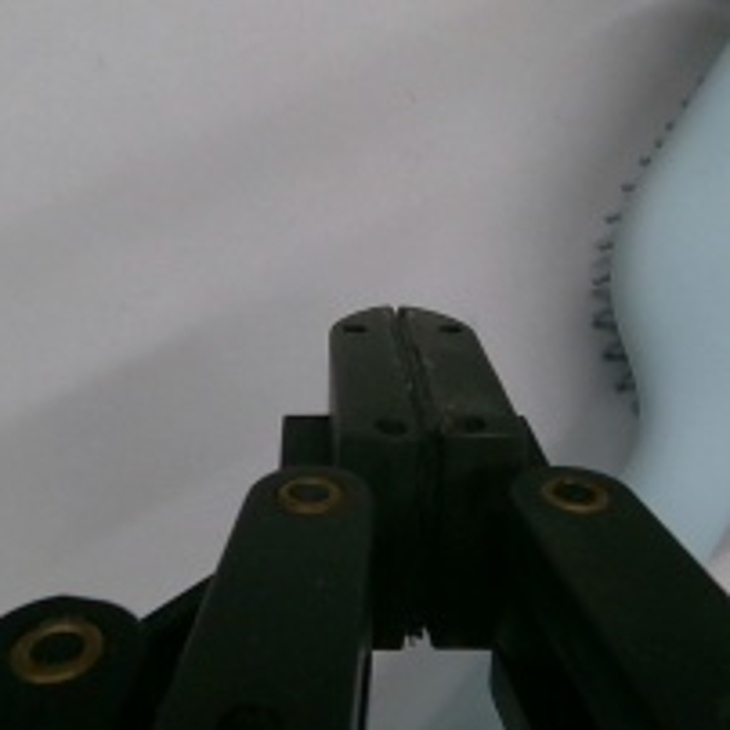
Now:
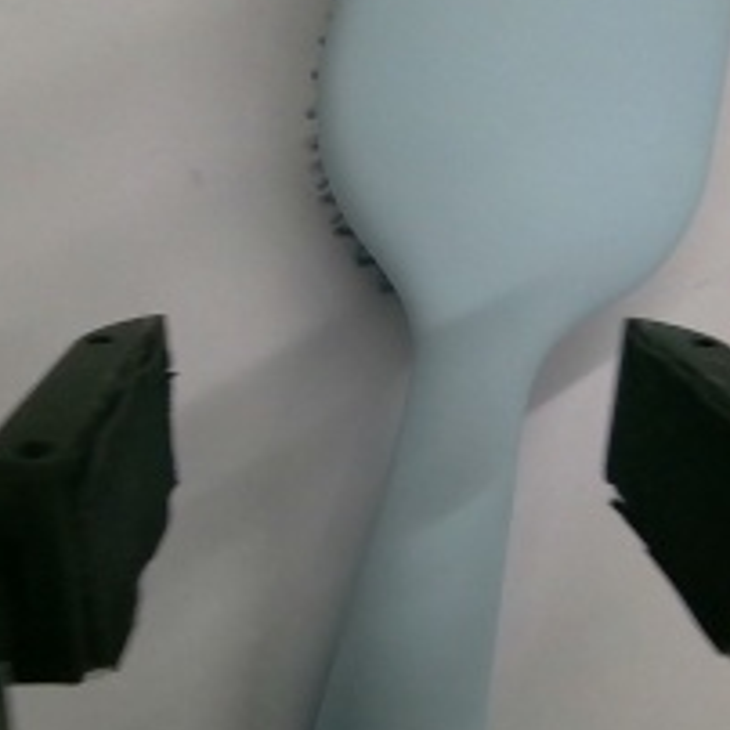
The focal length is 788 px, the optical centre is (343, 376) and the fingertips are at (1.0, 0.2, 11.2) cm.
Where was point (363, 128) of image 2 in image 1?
[658, 248]
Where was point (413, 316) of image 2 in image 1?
[646, 420]
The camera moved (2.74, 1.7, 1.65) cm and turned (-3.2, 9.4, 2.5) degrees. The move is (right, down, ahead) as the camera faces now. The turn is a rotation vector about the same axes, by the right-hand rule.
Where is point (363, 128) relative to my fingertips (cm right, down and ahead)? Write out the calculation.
In image 1: (658, 248)
Lens distortion: small
Without the rotation = (658, 248) rotated by (3.2, -9.4, -2.5) degrees = (512, 199)
Shift in x = 512 - 363 = 149 px
Pixels from centre = 512 - 343 = 169 px
Depth = (focal length × move right - pixels from centre × move ahead) / shift = (788 × 2.74 - 169 × 1.65) / 149 = (2159.12 - 278.85) / 149 = 1880.27 / 149 = 12.6 cm
Right of the camera = (x - centre x) × depth / focal length = (363 - 343) × 12.6 / 788 = 0.3 cm
Down from the camera = (y - centre y) × depth / focal length = (128 - 376) × 12.6 / 788 = -4.0 cm
From the fingertips = (right, down, depth) - fingertips = (0.3, -4.0, 12.6) - (1.0, 0.2, 11.2) = (-0.7, -4.2, 1.4) cm
Between the fingers? no
